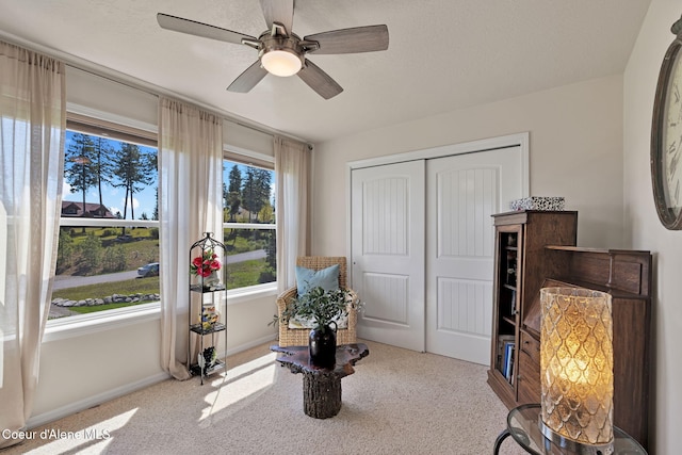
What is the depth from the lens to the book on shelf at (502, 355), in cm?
266.6
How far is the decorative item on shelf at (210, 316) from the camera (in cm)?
289.0
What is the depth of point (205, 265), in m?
2.814
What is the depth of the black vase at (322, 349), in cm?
217.8
